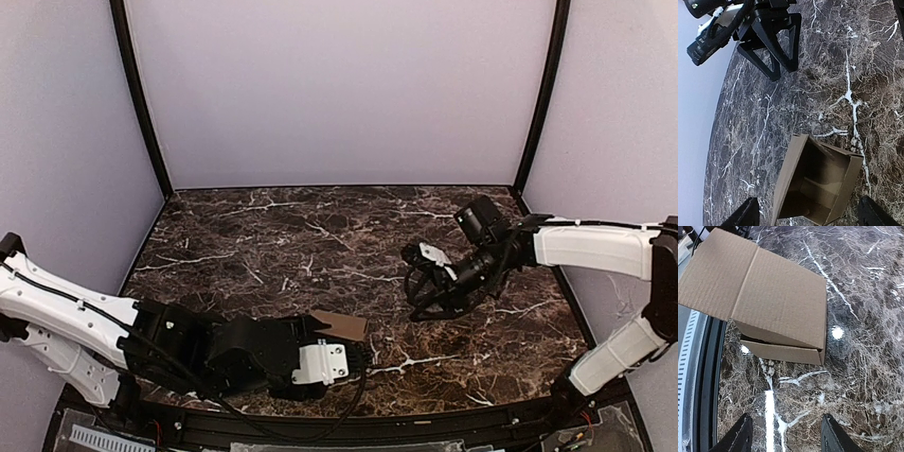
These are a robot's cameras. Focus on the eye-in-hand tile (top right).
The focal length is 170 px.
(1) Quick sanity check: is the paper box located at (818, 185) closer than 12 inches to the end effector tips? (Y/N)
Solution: Y
